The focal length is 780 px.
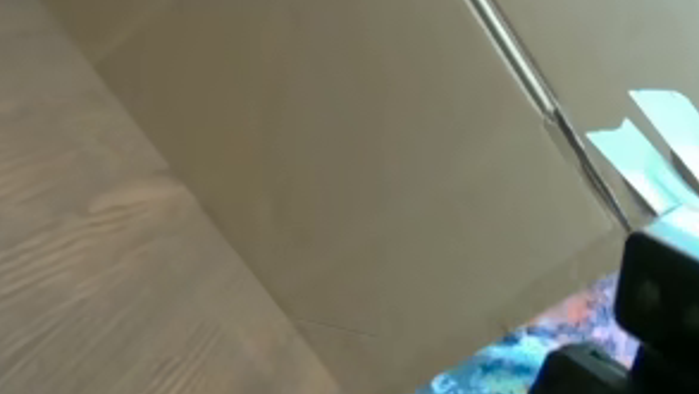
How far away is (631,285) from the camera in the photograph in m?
0.252

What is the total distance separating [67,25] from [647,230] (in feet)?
2.998

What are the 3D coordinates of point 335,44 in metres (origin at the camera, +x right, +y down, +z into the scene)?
(-0.016, -0.183, 0.974)

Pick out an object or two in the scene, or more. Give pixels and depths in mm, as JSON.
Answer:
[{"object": "cardboard wall", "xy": [330, 122], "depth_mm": 992}]

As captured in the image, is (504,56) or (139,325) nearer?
(139,325)

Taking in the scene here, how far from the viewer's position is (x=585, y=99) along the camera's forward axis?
0.954 m

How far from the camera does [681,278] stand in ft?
0.770

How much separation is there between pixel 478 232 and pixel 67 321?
537 millimetres

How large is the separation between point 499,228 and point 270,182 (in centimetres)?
30.1

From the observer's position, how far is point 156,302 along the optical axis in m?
0.788

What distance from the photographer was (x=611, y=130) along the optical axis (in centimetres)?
95.8

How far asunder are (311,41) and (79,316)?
46.2 centimetres

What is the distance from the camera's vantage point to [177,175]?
1.026 m

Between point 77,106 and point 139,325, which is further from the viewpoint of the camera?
point 77,106

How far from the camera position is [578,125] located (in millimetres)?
961

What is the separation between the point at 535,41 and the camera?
0.948m

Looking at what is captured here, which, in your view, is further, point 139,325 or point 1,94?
point 1,94

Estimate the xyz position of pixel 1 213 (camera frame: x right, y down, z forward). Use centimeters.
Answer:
(-29.2, 1.5, 66.5)
